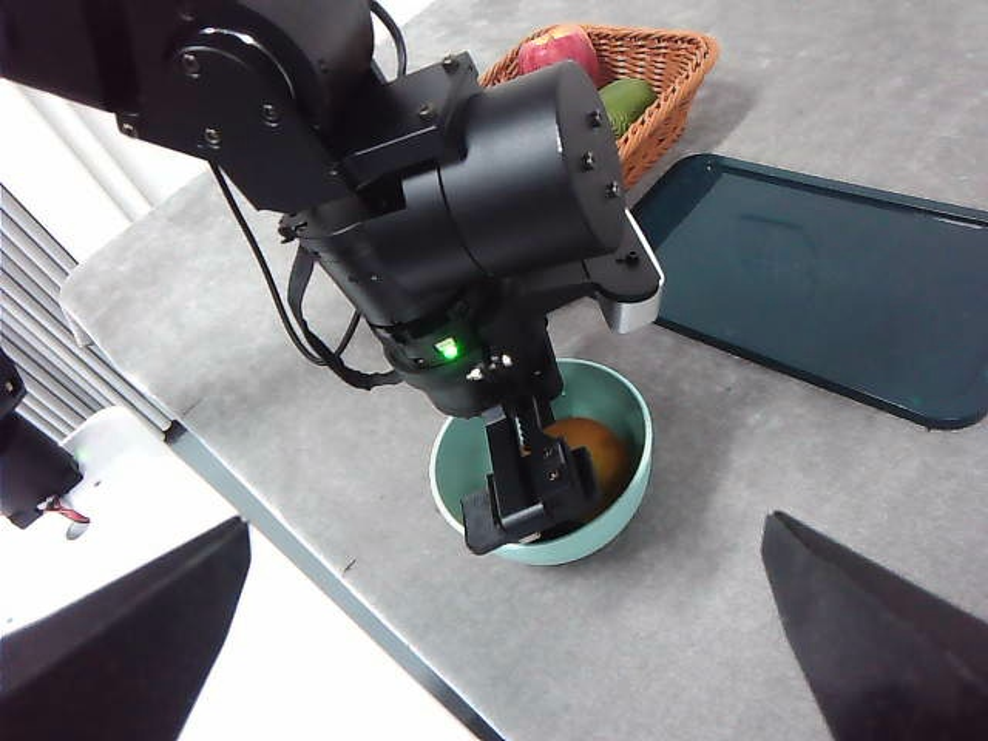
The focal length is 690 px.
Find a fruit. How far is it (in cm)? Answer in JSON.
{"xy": [564, 42], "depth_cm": 58.6}
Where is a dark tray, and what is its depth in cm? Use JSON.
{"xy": [845, 286], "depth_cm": 43.7}
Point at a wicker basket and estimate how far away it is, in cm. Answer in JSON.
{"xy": [673, 60], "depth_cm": 57.6}
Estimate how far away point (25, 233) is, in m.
1.297
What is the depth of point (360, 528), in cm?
43.1
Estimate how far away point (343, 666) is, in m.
0.381
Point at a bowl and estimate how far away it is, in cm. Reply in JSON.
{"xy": [598, 394], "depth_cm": 38.5}
